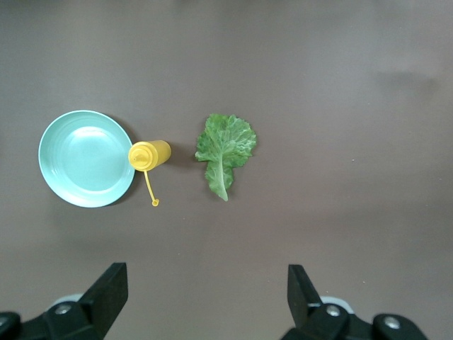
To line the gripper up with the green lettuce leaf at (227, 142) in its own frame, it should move 0.013 m right and 0.073 m up.
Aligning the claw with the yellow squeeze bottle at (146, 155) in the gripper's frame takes 0.113 m left and 0.054 m up.
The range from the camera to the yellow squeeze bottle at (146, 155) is 0.424 m.
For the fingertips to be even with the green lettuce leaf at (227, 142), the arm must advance 0.398 m.
